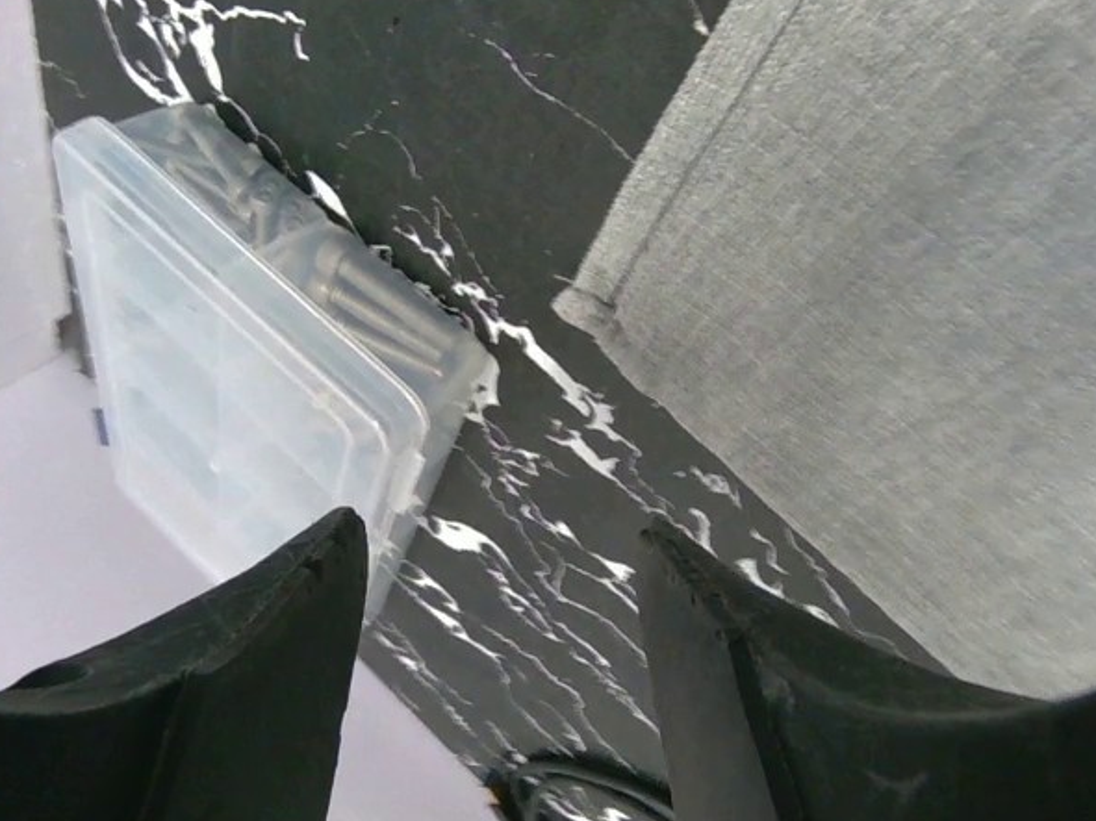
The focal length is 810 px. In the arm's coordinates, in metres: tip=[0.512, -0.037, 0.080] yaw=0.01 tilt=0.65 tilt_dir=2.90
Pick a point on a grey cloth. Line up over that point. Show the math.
Grey cloth: pixel (943, 280)
Where the gripper would land: (659, 362)
Error right in the image ≈ 0.049 m
Error up in the image ≈ 0.041 m
Image right, in the arm's axes = (cos(yaw), sin(yaw)) = (cos(0.01), sin(0.01)) = (1.000, 0.010)
Image up, in the arm's axes = (-sin(yaw), cos(yaw)) = (-0.010, 1.000)
Move = error right × image right + error up × image up = 0.049 × (1.000, 0.010) + 0.041 × (-0.010, 1.000) = (0.049, 0.041) m
New position = tip + move = (0.512, -0.037) + (0.049, 0.041) = (0.561, 0.004) m
Distance to move = √(0.049² + 0.041²) = 0.064 m
Lined up before moving (within 0.02 m)? 0.064 ≥ 0.02, so no
